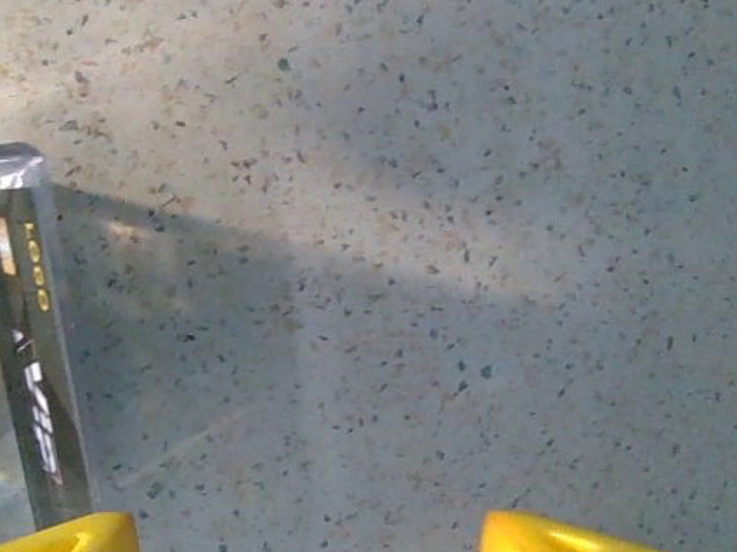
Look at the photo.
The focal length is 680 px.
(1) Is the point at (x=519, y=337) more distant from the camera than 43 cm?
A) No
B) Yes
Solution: A) No
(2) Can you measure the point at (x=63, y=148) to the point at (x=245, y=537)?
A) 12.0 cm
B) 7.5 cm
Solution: A) 12.0 cm
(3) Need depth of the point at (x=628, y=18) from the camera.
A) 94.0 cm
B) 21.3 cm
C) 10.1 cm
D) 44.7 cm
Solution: B) 21.3 cm
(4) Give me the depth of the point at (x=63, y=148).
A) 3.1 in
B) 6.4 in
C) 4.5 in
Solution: B) 6.4 in
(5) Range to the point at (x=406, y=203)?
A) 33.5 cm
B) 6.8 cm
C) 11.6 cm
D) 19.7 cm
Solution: D) 19.7 cm
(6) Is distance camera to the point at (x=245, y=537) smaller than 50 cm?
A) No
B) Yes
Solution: B) Yes
